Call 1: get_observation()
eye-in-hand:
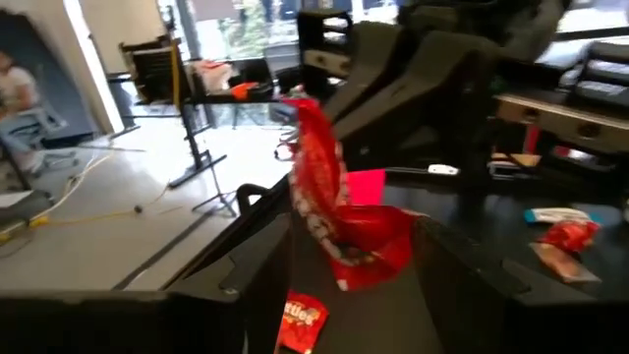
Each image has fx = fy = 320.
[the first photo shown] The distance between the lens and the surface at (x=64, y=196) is 2.80 m.
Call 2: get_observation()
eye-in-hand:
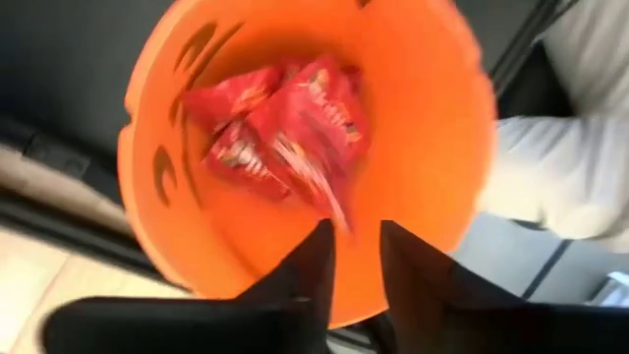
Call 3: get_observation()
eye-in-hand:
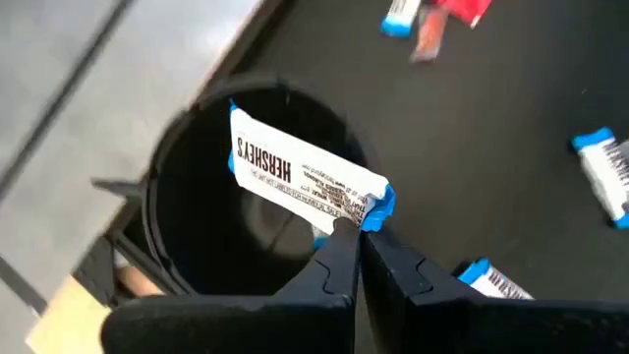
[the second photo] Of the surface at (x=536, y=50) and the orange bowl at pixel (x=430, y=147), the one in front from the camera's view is the orange bowl at pixel (x=430, y=147).
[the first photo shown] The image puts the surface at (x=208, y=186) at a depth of 2.72 m.
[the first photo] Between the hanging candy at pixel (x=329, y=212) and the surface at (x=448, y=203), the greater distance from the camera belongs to the surface at (x=448, y=203).
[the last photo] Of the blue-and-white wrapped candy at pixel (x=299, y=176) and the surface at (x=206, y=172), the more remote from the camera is the surface at (x=206, y=172).
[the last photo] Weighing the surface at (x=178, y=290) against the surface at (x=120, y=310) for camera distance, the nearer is the surface at (x=120, y=310).
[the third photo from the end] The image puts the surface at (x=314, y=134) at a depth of 0.10 m.
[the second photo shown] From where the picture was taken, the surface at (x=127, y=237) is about 0.25 m away.
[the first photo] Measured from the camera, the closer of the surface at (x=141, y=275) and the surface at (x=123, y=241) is the surface at (x=141, y=275).
